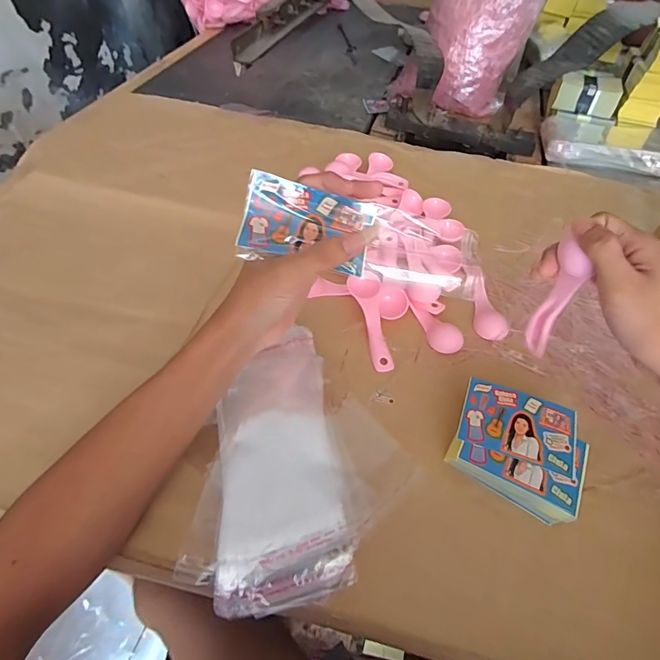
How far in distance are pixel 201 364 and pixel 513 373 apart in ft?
0.92

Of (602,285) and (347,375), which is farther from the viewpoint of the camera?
(347,375)

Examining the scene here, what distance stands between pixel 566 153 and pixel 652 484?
47.6 centimetres

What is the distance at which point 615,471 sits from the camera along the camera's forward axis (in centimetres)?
31.8

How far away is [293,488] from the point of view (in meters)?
0.31

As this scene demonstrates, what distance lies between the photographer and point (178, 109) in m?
0.63

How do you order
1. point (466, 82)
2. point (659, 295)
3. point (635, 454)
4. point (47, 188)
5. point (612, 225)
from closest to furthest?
point (659, 295) < point (612, 225) < point (635, 454) < point (47, 188) < point (466, 82)

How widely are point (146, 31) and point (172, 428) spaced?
4.716 feet

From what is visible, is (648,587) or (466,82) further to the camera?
(466,82)

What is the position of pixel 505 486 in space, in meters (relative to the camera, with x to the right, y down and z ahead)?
(0.134, 0.117, 0.294)

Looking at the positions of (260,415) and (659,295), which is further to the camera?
(260,415)

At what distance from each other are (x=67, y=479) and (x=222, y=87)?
0.67 meters

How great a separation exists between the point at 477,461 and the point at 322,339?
183mm

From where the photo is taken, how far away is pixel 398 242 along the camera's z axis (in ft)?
1.49

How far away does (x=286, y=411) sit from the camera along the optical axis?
35.0cm

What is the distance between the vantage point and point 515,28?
552mm

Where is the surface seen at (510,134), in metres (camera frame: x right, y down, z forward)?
(0.286, -0.308, 0.586)

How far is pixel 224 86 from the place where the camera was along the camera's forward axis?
707 mm

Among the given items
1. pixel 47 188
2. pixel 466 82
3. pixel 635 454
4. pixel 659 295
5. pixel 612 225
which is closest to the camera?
pixel 659 295

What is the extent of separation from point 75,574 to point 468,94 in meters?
0.74

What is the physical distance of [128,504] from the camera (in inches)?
11.50

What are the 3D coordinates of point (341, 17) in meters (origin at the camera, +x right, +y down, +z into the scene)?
(0.032, -0.741, 0.911)

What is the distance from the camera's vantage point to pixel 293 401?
35.4 centimetres
